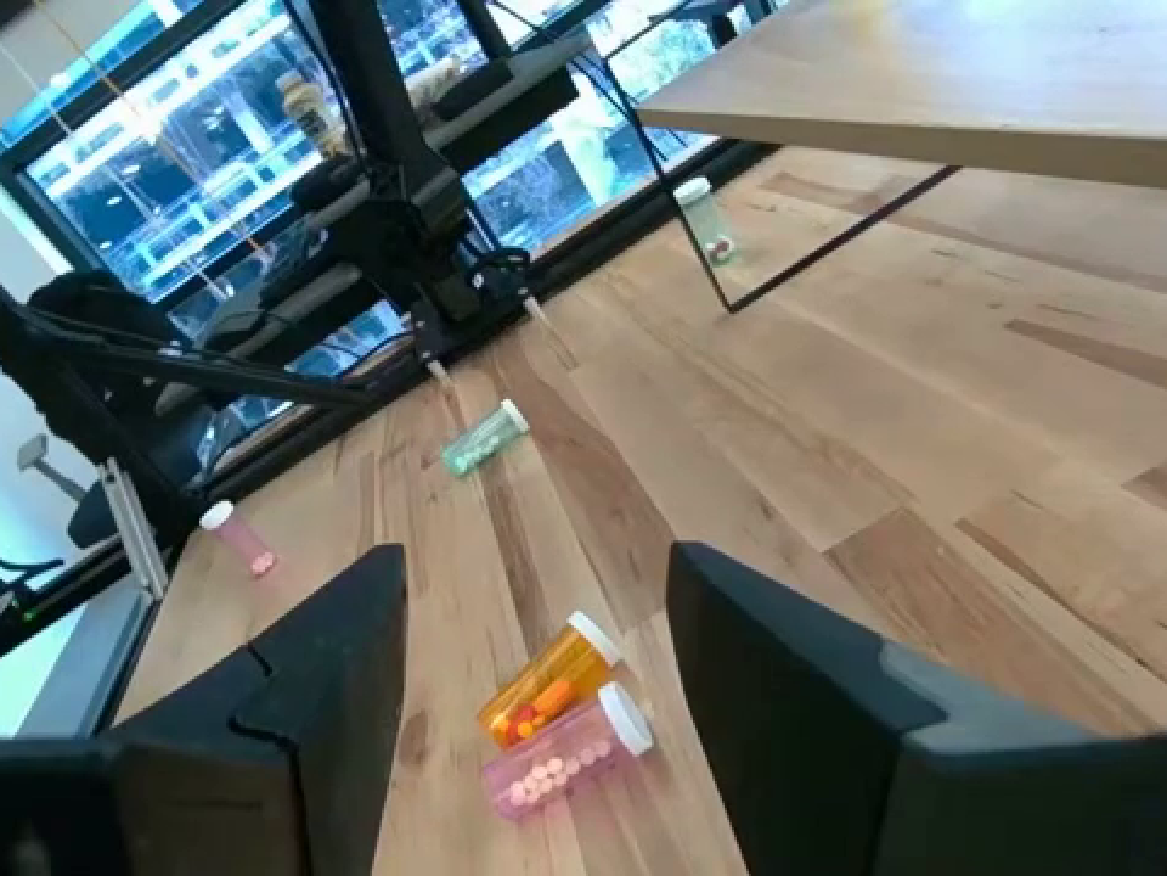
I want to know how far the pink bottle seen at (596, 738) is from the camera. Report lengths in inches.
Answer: 12.0 in
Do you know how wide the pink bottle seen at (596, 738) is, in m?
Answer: 0.027 m
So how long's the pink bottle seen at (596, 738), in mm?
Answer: 69 mm
